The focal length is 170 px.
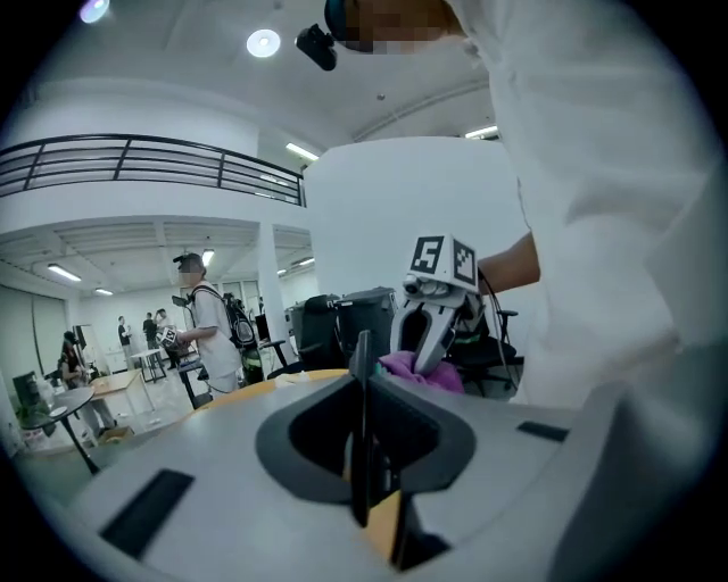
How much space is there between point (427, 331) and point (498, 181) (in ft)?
7.34

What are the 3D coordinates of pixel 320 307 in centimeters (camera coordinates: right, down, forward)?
(-41.4, 17.9, 171.3)

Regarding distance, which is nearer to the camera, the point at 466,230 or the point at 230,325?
the point at 230,325

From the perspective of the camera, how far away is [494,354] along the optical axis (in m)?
1.11

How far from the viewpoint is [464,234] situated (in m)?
1.69

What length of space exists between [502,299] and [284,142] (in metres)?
5.68

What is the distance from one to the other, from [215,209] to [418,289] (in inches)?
105.52

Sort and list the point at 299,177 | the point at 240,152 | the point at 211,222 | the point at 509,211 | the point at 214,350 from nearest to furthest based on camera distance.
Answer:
1. the point at 214,350
2. the point at 509,211
3. the point at 211,222
4. the point at 240,152
5. the point at 299,177

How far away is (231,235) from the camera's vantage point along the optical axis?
2752mm

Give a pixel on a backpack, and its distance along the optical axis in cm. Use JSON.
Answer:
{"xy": [240, 326], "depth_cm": 107.8}

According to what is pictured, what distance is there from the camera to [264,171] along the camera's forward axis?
245.0 cm

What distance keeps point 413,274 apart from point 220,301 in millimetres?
1324

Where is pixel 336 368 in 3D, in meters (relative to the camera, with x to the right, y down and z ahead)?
(-0.249, 0.795, 1.626)

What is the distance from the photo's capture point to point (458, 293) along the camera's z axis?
0.653 feet

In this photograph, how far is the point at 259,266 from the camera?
2308 mm

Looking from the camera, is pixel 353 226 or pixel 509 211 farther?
pixel 353 226

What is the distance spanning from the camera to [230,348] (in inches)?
37.83

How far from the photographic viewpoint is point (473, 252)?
214 mm
